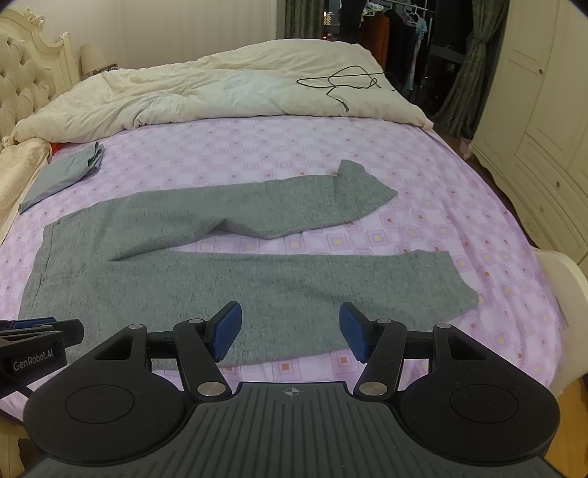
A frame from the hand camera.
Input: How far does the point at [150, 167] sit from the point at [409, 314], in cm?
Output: About 64.2 centimetres
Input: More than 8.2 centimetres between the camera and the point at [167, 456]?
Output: No
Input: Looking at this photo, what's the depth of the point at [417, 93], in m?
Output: About 1.800 metres
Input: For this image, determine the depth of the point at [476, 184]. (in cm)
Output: About 60.0 centimetres
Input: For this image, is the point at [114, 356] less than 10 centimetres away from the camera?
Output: Yes
